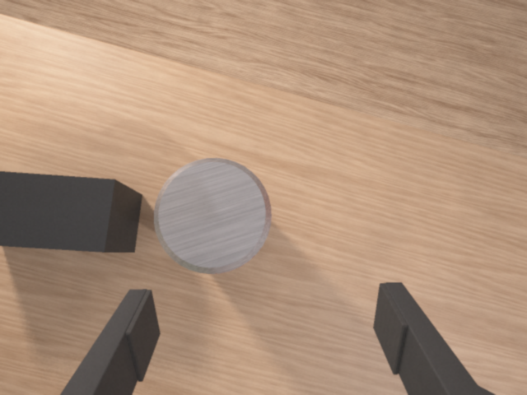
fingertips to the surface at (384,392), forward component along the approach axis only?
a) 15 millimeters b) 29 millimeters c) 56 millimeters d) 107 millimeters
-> d)
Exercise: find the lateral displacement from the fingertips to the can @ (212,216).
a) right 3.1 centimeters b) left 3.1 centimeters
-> b)
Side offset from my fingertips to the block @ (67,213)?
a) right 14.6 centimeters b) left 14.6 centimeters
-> b)
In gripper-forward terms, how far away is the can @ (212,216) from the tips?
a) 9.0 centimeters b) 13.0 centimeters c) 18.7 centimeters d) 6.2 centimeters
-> a)
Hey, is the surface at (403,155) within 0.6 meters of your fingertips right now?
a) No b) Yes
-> b)
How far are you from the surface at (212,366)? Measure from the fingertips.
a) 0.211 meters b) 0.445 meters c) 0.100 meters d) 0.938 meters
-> a)
